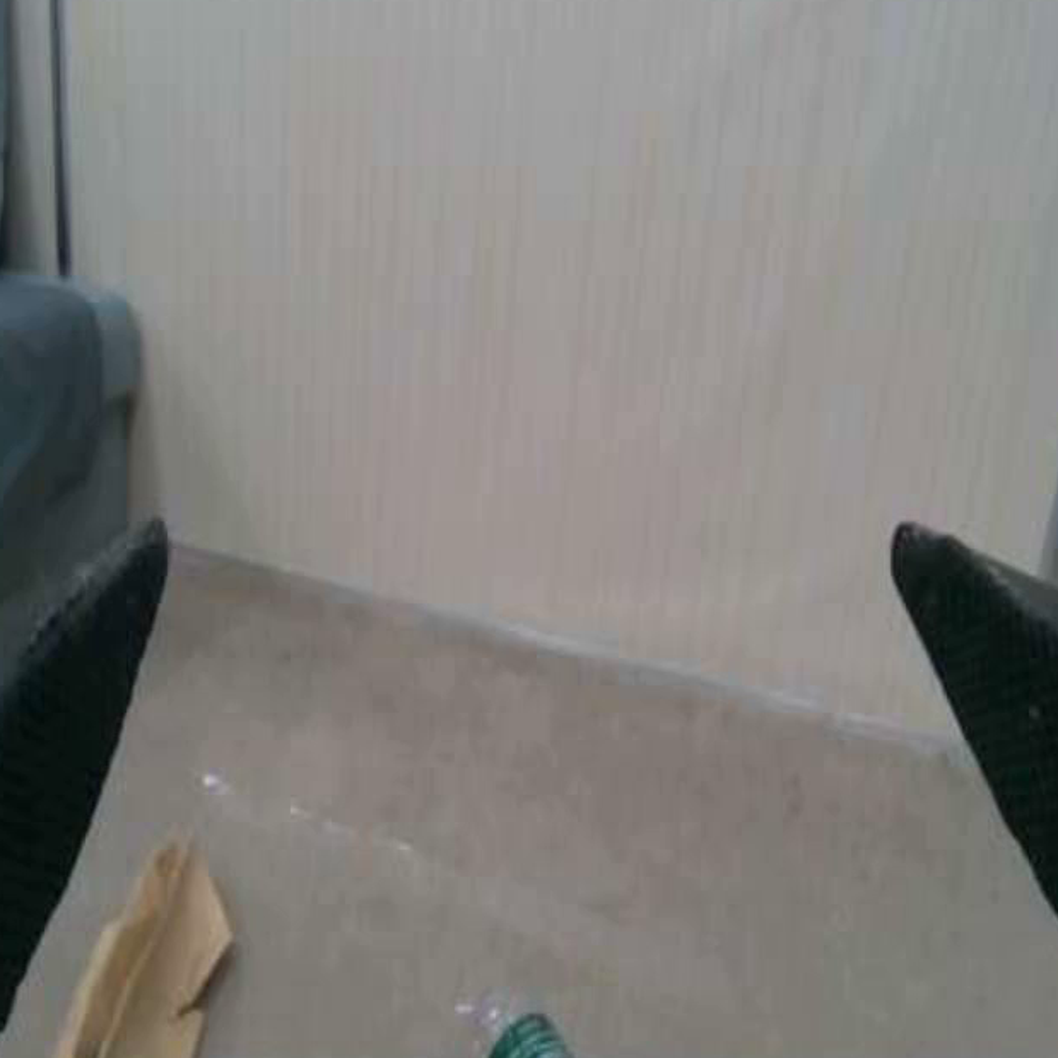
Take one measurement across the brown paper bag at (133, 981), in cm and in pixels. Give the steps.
True size ≈ 8.4 cm
Edges: (87, 966), (204, 1005)
Apparent size = √((204 - 87)² + (1005 - 966)²) = 123 px
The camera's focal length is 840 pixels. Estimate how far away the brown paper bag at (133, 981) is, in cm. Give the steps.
Distance from the camera = focal length · true size / apparent size = 840 · 8.4 / 123 = 57.4 cm
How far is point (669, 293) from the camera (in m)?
0.990
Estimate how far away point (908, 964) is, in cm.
68.8
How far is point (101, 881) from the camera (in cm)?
69.6
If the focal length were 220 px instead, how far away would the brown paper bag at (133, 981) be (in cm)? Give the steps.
Distance from the camera = focal length · true size / apparent size = 220 · 8.4 / 123 = 15.0 cm
